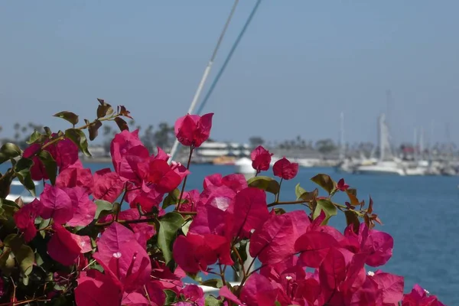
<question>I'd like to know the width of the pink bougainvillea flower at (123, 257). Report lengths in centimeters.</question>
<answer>3.2 centimeters</answer>
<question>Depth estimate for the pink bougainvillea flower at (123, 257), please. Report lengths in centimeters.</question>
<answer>83.9 centimeters</answer>
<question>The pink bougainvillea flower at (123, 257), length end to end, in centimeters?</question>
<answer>4.9 centimeters</answer>
